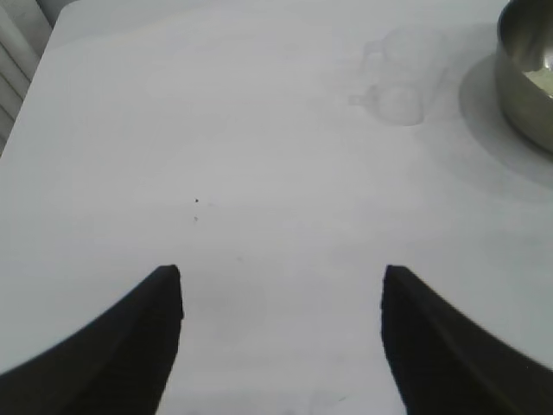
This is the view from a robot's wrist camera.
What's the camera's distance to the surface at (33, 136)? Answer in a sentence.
The camera sees the surface at (33, 136) at a depth of 46.2 cm.
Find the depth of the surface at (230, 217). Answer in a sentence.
The range from the camera to the surface at (230, 217) is 40.0 cm.
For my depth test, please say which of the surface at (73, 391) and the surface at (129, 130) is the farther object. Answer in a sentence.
Comparing the surface at (73, 391) with the surface at (129, 130), the object at greater depth is the surface at (129, 130).
